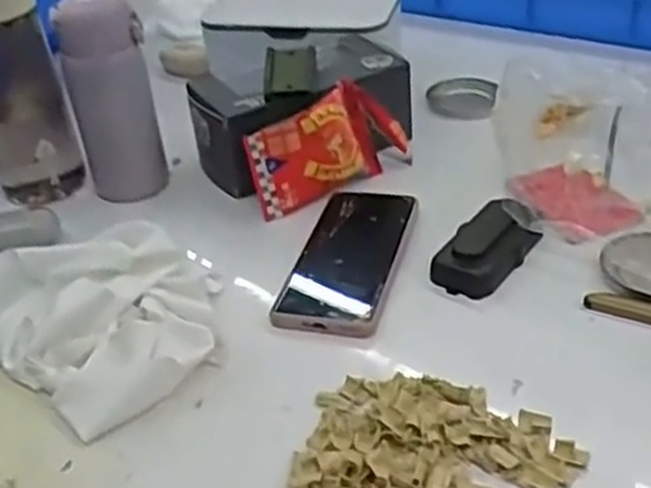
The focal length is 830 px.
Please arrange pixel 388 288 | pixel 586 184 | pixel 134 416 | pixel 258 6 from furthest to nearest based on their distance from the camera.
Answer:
pixel 258 6 > pixel 586 184 > pixel 388 288 > pixel 134 416

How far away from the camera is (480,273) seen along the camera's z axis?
597 mm

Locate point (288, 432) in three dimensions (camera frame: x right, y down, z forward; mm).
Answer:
(-23, 116, 514)

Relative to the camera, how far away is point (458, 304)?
590 millimetres

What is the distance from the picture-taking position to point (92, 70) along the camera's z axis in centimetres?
67.3

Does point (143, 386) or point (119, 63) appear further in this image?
point (119, 63)

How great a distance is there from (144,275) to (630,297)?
0.346 m

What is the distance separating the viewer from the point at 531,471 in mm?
459

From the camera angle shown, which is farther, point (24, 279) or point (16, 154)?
point (16, 154)

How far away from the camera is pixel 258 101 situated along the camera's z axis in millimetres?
710

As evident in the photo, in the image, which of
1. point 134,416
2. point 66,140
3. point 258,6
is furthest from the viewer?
point 258,6

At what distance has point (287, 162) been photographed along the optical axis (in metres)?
0.687

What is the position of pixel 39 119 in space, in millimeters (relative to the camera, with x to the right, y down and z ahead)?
(-246, -107, 726)

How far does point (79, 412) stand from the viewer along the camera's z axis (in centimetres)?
52.1

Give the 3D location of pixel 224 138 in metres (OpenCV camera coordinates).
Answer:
(-0.084, -0.089, 0.702)

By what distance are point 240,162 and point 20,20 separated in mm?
211

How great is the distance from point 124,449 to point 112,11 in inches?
13.68

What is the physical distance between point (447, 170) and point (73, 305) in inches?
13.47

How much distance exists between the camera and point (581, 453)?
1.528 feet

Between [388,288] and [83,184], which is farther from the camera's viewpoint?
[83,184]

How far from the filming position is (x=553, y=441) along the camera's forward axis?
0.472 metres

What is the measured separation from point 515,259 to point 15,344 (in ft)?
1.169

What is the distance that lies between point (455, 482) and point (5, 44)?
19.86 inches
